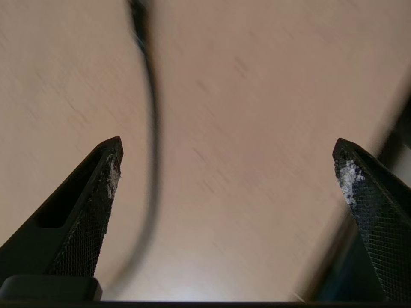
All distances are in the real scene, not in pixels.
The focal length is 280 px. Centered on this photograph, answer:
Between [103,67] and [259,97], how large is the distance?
0.334 feet

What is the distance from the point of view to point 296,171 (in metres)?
0.190

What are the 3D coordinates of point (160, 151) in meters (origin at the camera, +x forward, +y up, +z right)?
(0.193, 0.001, -0.031)

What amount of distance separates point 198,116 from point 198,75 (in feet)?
0.085

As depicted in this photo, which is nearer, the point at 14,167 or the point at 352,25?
the point at 352,25

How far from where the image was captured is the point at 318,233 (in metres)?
0.205

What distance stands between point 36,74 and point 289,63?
0.163 m

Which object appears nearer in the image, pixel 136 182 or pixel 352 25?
pixel 352 25

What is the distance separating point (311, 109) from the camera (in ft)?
0.586

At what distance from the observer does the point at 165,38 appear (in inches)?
6.87

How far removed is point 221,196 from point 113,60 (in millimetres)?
114

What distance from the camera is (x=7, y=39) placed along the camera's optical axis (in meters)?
0.181

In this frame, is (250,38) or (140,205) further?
(140,205)

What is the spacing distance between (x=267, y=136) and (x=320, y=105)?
37 mm

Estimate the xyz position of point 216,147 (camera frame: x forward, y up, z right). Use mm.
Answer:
(191, 5, 7)

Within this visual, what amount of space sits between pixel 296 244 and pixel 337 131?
0.087 meters

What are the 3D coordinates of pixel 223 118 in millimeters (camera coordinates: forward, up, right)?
(186, 23, 11)

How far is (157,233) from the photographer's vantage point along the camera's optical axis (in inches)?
8.26

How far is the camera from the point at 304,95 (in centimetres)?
17.7

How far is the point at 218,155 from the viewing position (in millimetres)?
192

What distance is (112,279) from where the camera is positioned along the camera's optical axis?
0.223 m
